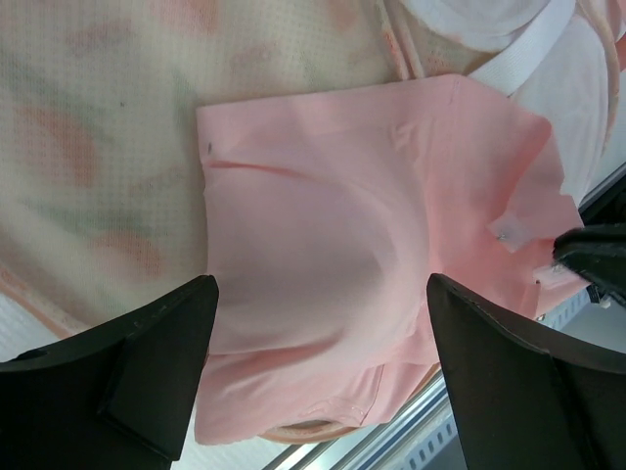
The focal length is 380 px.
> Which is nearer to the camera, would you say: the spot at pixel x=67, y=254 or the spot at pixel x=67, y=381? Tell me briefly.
It's the spot at pixel x=67, y=381.
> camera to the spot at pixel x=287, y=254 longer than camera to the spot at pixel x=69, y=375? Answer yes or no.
Yes.
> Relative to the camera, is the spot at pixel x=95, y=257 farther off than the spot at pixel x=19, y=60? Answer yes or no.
Yes.
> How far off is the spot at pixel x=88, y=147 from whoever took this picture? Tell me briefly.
I'd say 5.4 inches.
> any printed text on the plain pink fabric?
No
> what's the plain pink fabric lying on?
It's lying on a pale mesh-textured fabric with a faded pink and green pattern.
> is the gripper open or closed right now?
Open
